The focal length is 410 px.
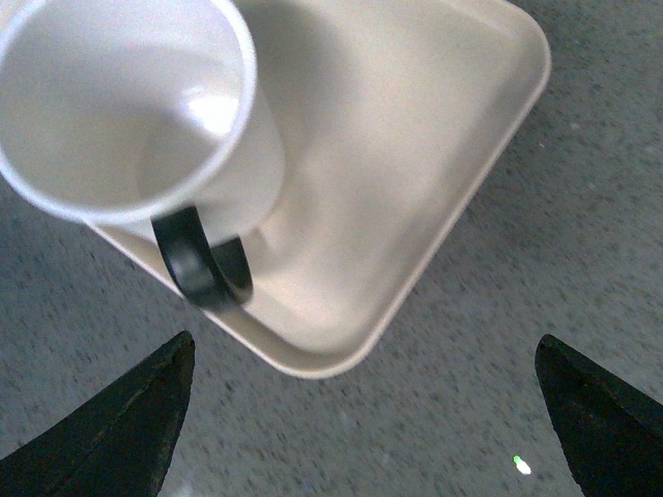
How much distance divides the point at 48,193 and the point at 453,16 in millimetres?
220

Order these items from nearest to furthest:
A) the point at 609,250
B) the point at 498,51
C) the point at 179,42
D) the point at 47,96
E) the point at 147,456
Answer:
the point at 147,456, the point at 47,96, the point at 179,42, the point at 609,250, the point at 498,51

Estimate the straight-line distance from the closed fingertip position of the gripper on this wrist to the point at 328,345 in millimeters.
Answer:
102

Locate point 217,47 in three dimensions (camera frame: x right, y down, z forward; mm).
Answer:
(-46, -83, 164)

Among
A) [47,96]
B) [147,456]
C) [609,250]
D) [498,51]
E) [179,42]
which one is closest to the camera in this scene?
[147,456]

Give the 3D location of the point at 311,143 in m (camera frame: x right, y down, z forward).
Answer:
(-0.011, -0.058, 0.219)

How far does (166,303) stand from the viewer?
207mm

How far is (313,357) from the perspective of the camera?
19.8cm

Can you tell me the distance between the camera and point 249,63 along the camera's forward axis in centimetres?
13.0

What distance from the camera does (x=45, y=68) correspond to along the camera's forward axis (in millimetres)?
147

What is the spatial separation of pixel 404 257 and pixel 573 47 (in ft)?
0.501

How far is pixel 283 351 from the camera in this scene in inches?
7.79

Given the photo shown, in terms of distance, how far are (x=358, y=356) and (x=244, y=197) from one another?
3.52 inches

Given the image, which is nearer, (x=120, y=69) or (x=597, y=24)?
(x=120, y=69)

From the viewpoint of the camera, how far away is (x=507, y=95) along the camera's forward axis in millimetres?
218

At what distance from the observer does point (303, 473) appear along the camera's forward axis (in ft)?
0.624

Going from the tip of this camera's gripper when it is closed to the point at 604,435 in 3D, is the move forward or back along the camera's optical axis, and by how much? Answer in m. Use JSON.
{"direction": "back", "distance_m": 0.022}

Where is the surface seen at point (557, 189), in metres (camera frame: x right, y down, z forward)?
(0.116, -0.033, 0.210)

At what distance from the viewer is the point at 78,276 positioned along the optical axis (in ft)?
0.692

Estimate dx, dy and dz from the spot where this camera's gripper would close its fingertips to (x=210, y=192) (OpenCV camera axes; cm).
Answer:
(-4.7, -4.3, 3.4)

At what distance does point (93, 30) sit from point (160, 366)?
0.139 metres

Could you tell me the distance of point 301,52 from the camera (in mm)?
230

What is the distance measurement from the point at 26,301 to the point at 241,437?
5.15 inches

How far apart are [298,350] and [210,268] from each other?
7.7cm

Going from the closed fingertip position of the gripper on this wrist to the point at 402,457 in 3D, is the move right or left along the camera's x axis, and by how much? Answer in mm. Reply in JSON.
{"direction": "right", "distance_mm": 25}

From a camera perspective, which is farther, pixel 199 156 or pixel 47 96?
pixel 199 156

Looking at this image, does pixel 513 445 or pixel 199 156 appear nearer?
pixel 513 445
